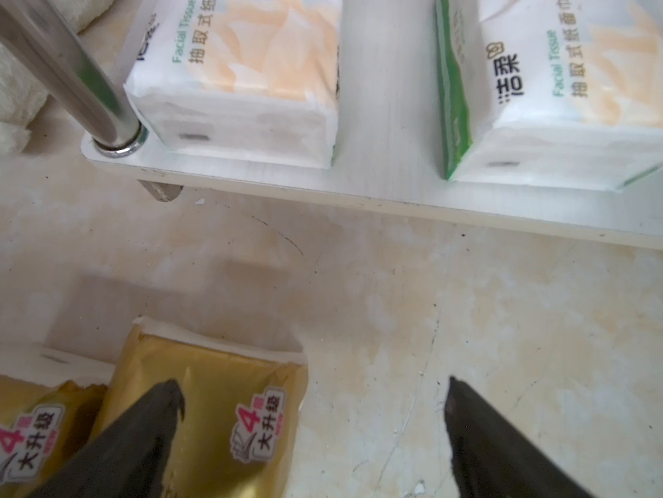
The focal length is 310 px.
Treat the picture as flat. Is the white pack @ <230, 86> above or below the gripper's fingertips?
Above.
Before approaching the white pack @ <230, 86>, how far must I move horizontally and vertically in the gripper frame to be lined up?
Left 0.031m / up 0.077m.
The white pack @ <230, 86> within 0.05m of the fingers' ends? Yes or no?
No.
